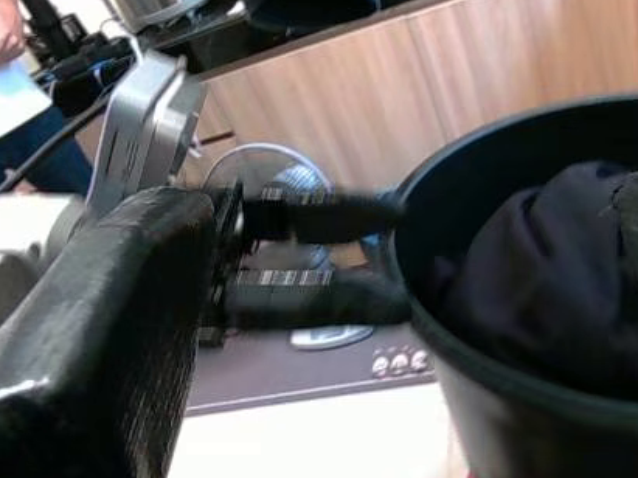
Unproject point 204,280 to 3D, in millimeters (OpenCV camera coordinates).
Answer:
(-17, 6, 95)

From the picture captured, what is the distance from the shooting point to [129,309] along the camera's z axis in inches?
2.62

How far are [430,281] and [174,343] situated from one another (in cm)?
30.8

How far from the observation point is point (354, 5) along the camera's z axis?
52.0 centimetres

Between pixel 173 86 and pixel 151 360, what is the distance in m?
0.160

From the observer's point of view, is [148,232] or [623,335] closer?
[148,232]

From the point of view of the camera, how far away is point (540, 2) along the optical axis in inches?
47.40

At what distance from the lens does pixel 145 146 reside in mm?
211

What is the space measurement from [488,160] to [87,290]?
0.397m

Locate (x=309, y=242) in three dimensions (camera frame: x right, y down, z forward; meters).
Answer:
(-0.004, 0.002, 0.283)

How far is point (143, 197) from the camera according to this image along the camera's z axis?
0.288 ft

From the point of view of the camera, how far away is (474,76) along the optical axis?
133.9cm

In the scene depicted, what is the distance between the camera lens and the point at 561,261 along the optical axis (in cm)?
32.9

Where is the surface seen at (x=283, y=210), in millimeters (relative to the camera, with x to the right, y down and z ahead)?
(-15, -13, 274)

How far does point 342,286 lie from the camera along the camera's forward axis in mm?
211

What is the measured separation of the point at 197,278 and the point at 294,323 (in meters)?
0.121

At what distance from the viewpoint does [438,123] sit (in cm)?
143.5

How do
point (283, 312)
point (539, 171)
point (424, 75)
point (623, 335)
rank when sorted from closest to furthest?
1. point (283, 312)
2. point (623, 335)
3. point (539, 171)
4. point (424, 75)

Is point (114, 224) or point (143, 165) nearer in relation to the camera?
point (114, 224)

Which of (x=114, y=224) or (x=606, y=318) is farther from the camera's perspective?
(x=606, y=318)

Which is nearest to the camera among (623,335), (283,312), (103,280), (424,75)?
(103,280)

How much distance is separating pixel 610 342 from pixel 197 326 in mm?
257

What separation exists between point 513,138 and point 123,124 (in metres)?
0.306
